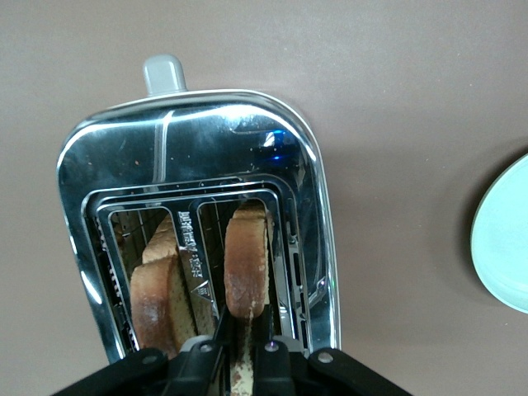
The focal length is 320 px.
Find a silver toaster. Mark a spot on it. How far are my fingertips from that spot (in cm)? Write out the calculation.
Where the fingertips would meet: at (246, 322), depth ≈ 16.4 cm
Silver toaster: at (178, 153), depth ≈ 16.0 cm
Forward = object depth - fingertip depth = 16.0 - 16.4 = -0.4 cm
Right of the fingertips ≈ -3.4 cm
Down from the fingertips ≈ -8.7 cm
Total distance = √(forward² + right² + down²) = √((-0.4)² + (-3.4)² + (-8.7)²) = 9.3 cm
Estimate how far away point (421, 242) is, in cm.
35.6
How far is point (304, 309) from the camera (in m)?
0.185
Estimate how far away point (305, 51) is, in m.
0.309
